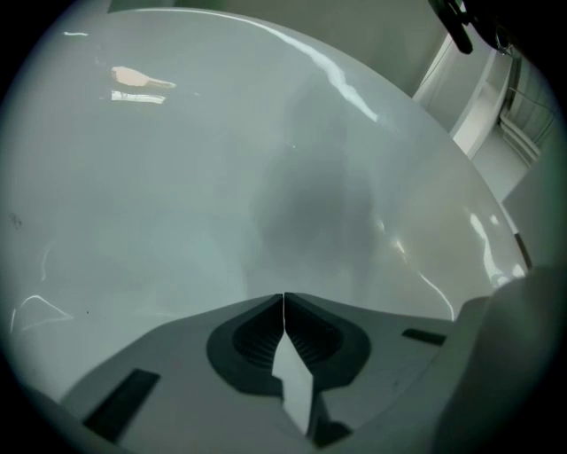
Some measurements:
Input: Along the viewing direction, how far away is the surface at (x=245, y=283)? [centimeters] Roughly is fine.
Output: 15cm
Input: How far from the surface at (x=248, y=282) is the surface at (x=407, y=205)? [centimeters] Roughly is fine.
Output: 20cm
Input: how far the surface at (x=284, y=229) from the surface at (x=159, y=206)
[centimeters] Roughly is fine.
Output: 16cm
Input: What's the camera's distance to the surface at (x=212, y=200)? [centimeters] Roughly is fine.
Output: 14cm
Input: Estimate depth: the surface at (x=407, y=205). [centimeters] Roughly is fine.
Output: 12cm
Input: How far is the surface at (x=159, y=206) from me, looking through this camera? [centimeters] Roughly is fine.
Output: 13cm
Input: Measure the surface at (x=245, y=283) to the surface at (x=277, y=242), straight line. [centimeters] Roughly is fine.
Output: 6cm
